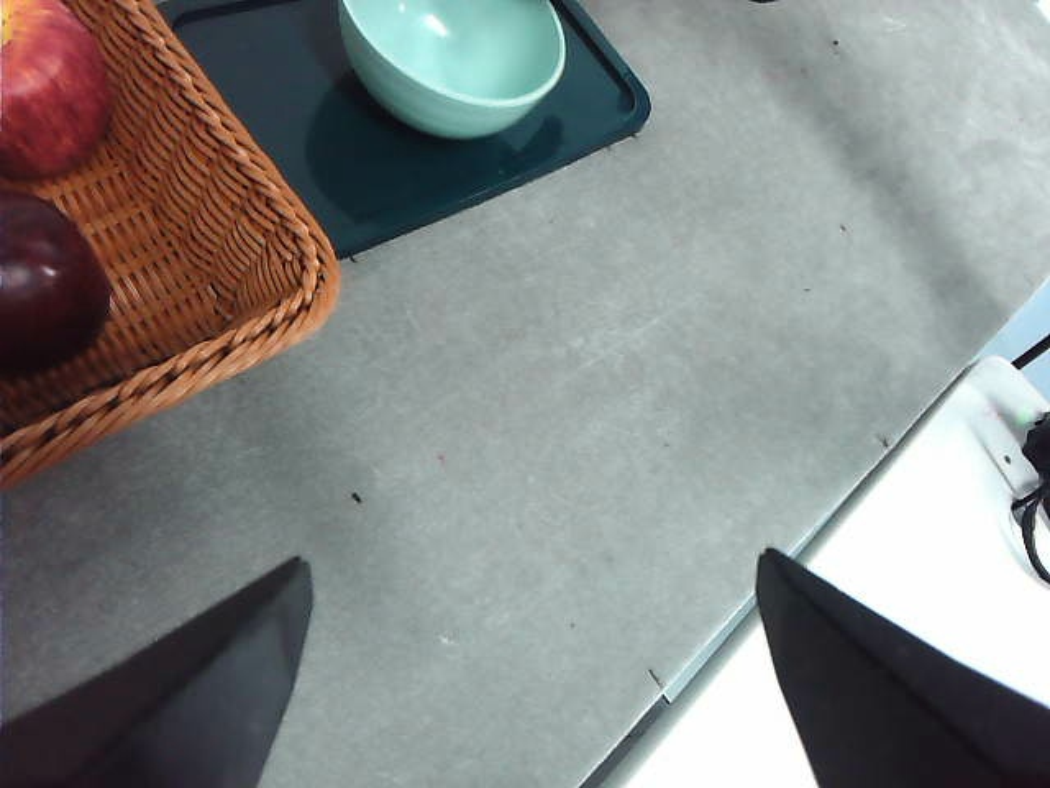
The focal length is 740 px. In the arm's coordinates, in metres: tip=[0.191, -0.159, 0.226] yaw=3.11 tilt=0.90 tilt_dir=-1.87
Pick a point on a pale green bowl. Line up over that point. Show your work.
Pale green bowl: pixel (456, 66)
Spot straight below the gripper: (375, 712)
Offset right in the picture ≈ 0.008 m
Offset up in the picture ≈ 0.347 m
Picture right, in the arm's axes = (cos(yaw), sin(yaw)) = (cos(3.11), sin(3.11)) = (-1.000, 0.032)
Picture up, in the arm's axes = (-sin(yaw), cos(yaw)) = (-0.032, -1.000)
Move = offset right × picture right + offset up × picture up = 0.008 × (-1.000, 0.032) + 0.347 × (-0.032, -1.000) = (-0.019, -0.347) m
New position = tip + move = (0.191, -0.159) + (-0.019, -0.347) = (0.172, -0.506) m
Length of the move = √((-0.019)² + (-0.347)²) = 0.348 m
Lined up before the move (within 0.02 m)? 0.348 ≥ 0.02, so no
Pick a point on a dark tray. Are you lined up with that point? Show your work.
Dark tray: pixel (373, 179)
Spot straight below the gripper: (375, 712)
Offset right in the picture ≈ -0.030 m
Offset up in the picture ≈ 0.257 m
Picture right, in the arm's axes = (cos(yaw), sin(yaw)) = (cos(3.11), sin(3.11)) = (-1.000, 0.032)
Picture up, in the arm's axes = (-sin(yaw), cos(yaw)) = (-0.032, -1.000)
Move = offset right × picture right + offset up × picture up = -0.030 × (-1.000, 0.032) + 0.257 × (-0.032, -1.000) = (0.022, -0.258) m
New position = tip + move = (0.191, -0.159) + (0.022, -0.258) = (0.213, -0.417) m
Length of the move = √(0.022² + (-0.258)²) = 0.259 m
Lined up (within 0.02 m)? 0.259 ≥ 0.02, so no
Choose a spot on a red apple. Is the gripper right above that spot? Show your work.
Red apple: pixel (53, 278)
Spot straight below the gripper: (375, 712)
Offset right in the picture ≈ -0.131 m
Offset up in the picture ≈ 0.124 m
Picture right, in the arm's axes = (cos(yaw), sin(yaw)) = (cos(3.11), sin(3.11)) = (-1.000, 0.032)
Picture up, in the arm's axes = (-sin(yaw), cos(yaw)) = (-0.032, -1.000)
Move = offset right × picture right + offset up × picture up = -0.131 × (-1.000, 0.032) + 0.124 × (-0.032, -1.000) = (0.127, -0.128) m
New position = tip + move = (0.191, -0.159) + (0.127, -0.128) = (0.318, -0.287) m
Length of the move = √(0.127² + (-0.128)²) = 0.180 m
Lined up (within 0.02 m)? 0.180 ≥ 0.02, so no
